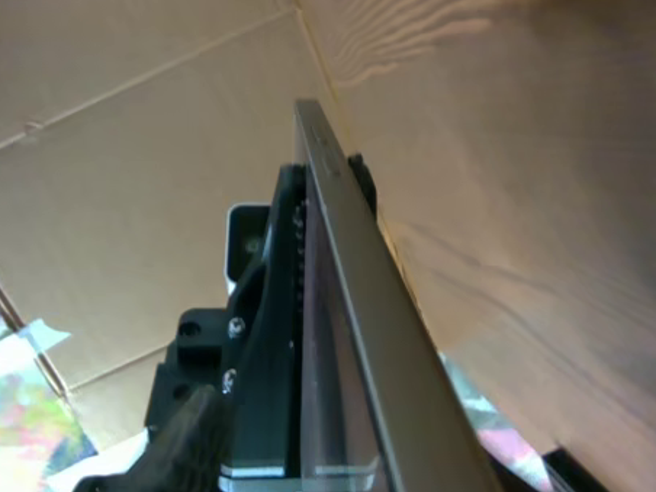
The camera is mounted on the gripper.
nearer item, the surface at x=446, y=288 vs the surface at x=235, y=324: The surface at x=235, y=324.
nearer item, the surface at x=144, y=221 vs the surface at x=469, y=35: The surface at x=469, y=35.
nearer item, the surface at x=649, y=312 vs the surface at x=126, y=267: The surface at x=649, y=312.
